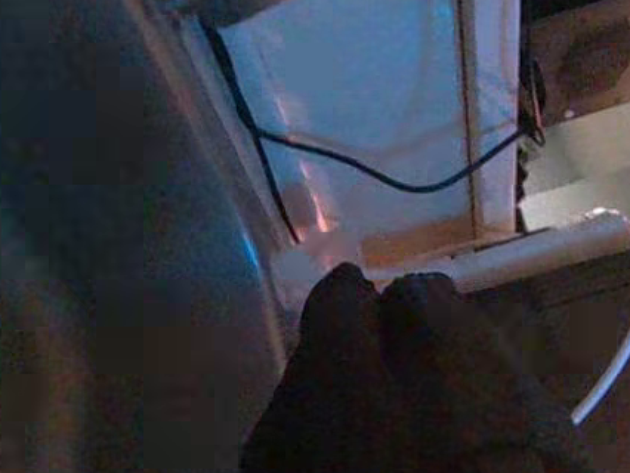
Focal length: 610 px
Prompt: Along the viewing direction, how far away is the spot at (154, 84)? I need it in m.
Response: Close to 0.368 metres.

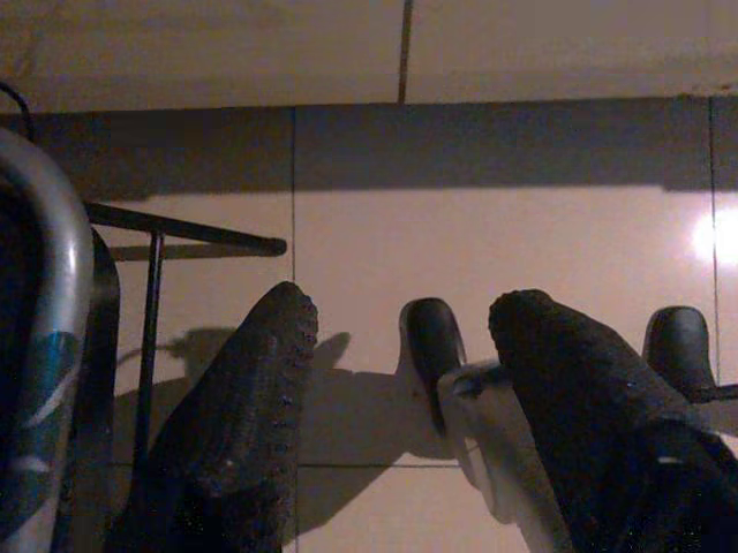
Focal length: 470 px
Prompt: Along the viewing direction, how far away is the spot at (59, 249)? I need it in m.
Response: Close to 0.208 metres.

